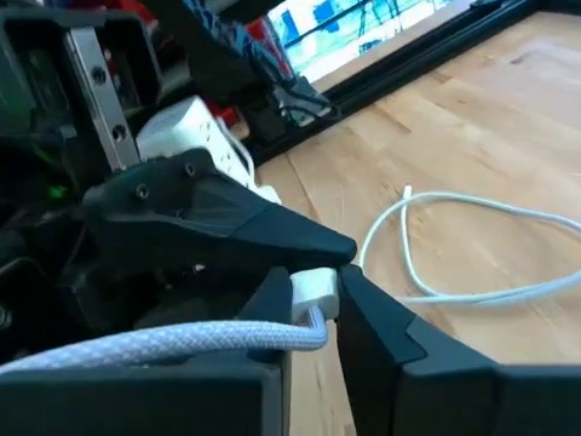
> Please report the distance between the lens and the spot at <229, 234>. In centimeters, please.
roughly 11.5 centimeters
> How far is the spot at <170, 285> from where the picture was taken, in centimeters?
roughly 13.5 centimeters
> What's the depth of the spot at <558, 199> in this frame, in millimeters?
roughly 282 millimeters
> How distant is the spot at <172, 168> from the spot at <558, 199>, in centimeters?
roughly 27.2 centimeters
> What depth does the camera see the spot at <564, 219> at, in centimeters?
roughly 26.6 centimeters
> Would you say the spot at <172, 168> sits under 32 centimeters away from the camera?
yep
